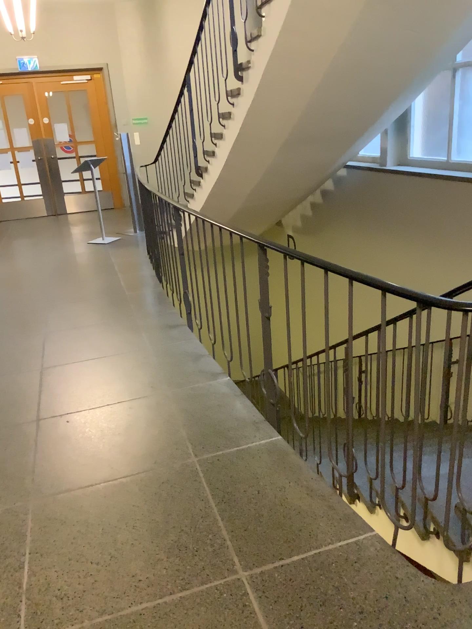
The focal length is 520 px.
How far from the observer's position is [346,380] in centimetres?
221

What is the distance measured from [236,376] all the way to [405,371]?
3.50 ft

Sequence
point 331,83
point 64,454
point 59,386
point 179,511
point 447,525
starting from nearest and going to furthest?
1. point 447,525
2. point 179,511
3. point 64,454
4. point 59,386
5. point 331,83

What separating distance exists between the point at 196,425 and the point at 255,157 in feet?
9.74

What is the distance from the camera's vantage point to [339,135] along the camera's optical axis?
180 inches

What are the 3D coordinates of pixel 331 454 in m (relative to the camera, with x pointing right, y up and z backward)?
(0.64, -0.98, -3.47)

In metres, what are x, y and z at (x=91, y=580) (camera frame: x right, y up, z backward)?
(-0.48, -0.90, -1.73)

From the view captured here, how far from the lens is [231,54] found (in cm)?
409

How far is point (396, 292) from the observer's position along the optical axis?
178cm

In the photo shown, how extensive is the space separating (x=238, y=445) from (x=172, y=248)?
1.95 m

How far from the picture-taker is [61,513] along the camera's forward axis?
2037 millimetres

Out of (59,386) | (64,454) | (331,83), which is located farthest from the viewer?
(331,83)

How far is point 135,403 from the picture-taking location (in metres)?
2.84

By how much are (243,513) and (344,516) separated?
1.23ft

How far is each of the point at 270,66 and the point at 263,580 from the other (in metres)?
3.22

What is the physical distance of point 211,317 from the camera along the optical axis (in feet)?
10.6

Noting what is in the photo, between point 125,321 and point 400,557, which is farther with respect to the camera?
point 125,321

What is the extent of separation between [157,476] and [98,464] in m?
0.30

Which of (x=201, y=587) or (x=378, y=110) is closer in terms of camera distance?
(x=201, y=587)

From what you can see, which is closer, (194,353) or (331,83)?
(194,353)

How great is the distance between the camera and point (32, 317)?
432 cm

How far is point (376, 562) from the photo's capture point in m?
1.70

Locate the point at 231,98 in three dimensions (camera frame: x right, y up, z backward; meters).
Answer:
(-0.03, 1.73, -4.32)
